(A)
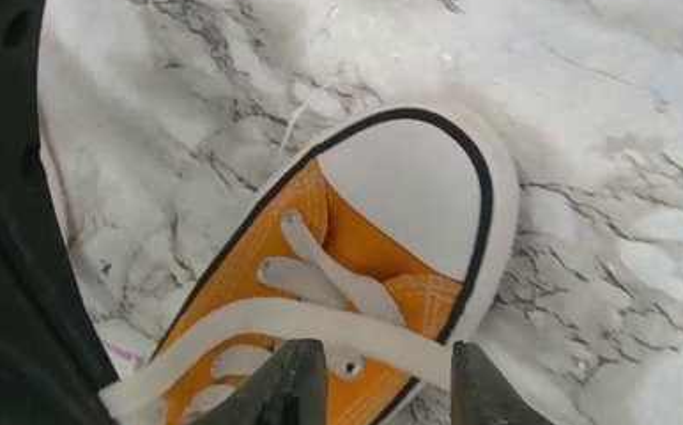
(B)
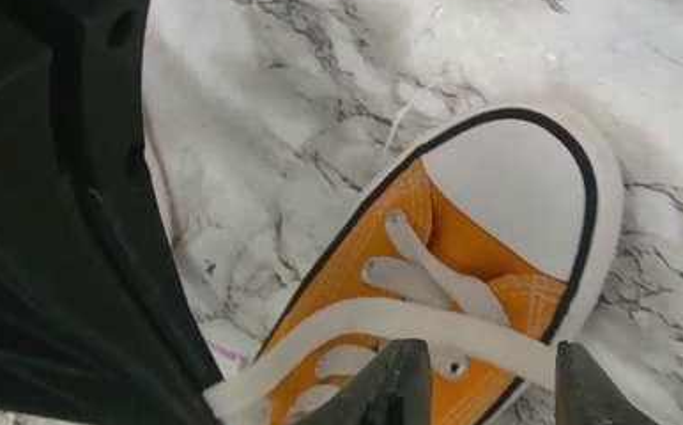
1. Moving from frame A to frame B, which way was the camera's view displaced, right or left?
left
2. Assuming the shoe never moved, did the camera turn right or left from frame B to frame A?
right
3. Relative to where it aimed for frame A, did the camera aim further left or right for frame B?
left
